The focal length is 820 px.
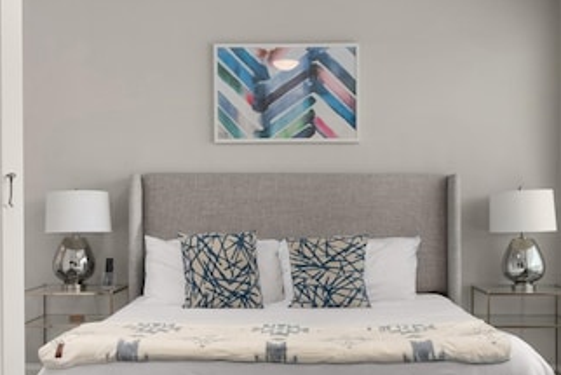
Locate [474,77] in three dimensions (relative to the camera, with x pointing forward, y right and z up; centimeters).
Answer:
(542, 130, 73)

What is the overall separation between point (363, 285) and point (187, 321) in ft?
3.72

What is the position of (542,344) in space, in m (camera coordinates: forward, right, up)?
(5.32, 1.72, -1.03)

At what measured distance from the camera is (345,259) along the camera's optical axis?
15.5 feet

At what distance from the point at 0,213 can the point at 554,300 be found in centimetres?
444

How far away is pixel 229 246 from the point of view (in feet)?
15.7

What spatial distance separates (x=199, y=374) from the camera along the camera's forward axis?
3.22 meters

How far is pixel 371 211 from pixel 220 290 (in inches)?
47.0

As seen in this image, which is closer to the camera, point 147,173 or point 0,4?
point 0,4

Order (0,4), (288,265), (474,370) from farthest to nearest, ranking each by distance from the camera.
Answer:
(288,265) > (474,370) > (0,4)

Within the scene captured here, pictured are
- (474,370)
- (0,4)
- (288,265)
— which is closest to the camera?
(0,4)

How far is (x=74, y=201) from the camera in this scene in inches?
200

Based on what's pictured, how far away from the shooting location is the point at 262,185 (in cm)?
533

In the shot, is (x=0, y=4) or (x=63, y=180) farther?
(x=63, y=180)

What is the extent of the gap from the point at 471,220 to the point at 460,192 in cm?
21

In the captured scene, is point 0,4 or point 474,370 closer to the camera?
point 0,4

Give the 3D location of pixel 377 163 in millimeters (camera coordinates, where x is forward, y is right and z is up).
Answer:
(5452, 649, 164)

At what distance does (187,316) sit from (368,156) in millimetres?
1841

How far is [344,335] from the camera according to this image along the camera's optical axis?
3.42m

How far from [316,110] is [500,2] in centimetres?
143

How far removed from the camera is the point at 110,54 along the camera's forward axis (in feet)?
18.1

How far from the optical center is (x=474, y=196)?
213 inches

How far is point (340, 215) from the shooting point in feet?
17.3
